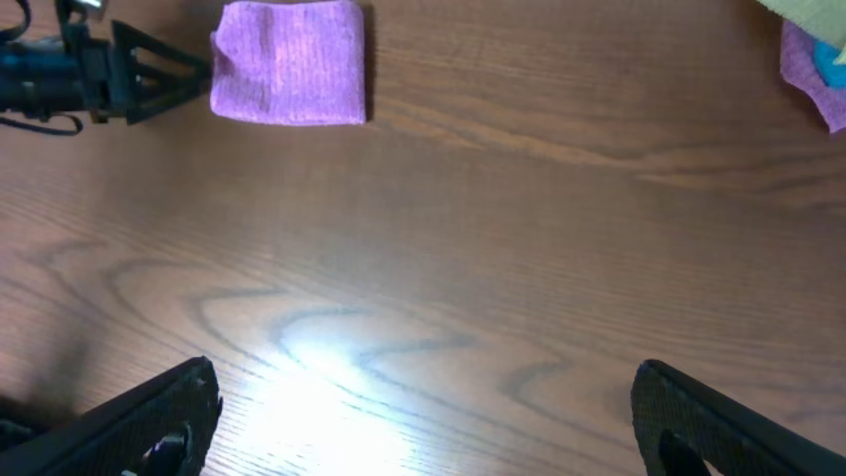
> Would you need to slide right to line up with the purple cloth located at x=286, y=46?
No.
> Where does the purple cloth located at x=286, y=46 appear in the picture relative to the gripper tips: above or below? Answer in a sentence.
In the picture, the purple cloth located at x=286, y=46 is above the gripper tips.
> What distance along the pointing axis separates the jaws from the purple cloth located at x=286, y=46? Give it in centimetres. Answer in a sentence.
The remaining forward travel before the fingers are even with the purple cloth located at x=286, y=46 is 38.8 cm.
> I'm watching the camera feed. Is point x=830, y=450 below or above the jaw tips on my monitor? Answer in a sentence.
In the picture, point x=830, y=450 is below the jaw tips.
